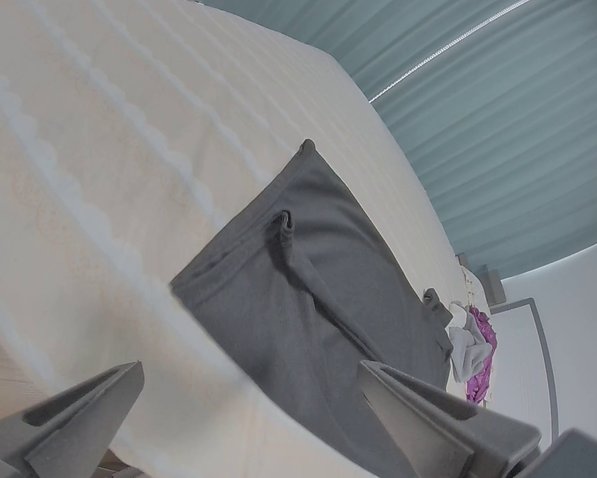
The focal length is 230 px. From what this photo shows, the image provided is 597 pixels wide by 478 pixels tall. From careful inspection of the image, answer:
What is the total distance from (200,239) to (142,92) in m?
0.147

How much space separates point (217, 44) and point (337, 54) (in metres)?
1.445

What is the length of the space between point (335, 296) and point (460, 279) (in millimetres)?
1368

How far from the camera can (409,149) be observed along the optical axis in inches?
58.79

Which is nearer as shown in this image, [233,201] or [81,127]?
[81,127]

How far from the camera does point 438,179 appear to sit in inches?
60.14

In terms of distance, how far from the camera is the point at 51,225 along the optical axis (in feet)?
0.266

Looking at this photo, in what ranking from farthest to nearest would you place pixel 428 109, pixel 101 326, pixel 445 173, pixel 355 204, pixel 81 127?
pixel 445 173 > pixel 428 109 > pixel 355 204 > pixel 81 127 > pixel 101 326

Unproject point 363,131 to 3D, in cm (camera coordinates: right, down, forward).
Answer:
(20.0, -31.8, 67.2)

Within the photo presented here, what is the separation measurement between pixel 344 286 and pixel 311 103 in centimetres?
38.1

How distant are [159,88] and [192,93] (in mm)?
37

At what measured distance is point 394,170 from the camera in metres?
0.779

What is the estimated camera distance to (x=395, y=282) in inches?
14.48

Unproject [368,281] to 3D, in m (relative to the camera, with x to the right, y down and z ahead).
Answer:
(0.089, 0.052, 0.293)

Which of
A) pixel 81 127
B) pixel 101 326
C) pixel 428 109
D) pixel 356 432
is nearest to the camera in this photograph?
pixel 101 326

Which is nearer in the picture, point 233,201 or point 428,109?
point 233,201

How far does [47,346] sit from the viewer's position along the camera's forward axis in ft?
0.207

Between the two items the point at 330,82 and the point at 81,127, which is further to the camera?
the point at 330,82

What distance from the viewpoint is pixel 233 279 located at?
0.153 meters

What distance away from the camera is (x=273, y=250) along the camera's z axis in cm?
18.7

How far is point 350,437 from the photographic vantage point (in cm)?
17.2

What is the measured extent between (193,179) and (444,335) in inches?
23.85

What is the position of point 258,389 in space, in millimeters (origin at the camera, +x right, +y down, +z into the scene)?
(-23, 99, 135)
